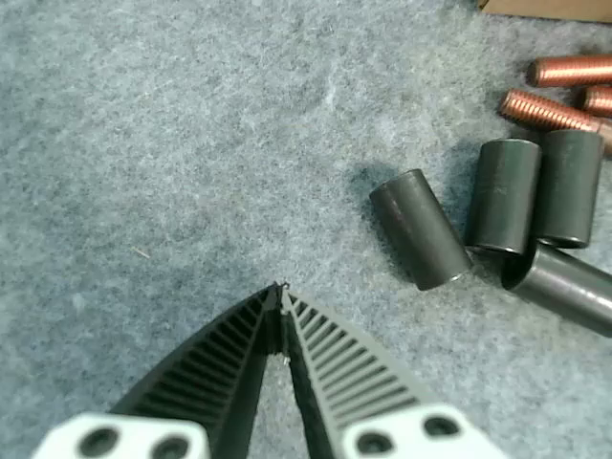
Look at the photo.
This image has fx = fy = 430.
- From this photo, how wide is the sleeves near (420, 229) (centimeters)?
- 1.8 centimeters.
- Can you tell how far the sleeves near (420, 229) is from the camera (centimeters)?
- 12.5 centimeters.
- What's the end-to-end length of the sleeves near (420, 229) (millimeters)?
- 34 millimeters.
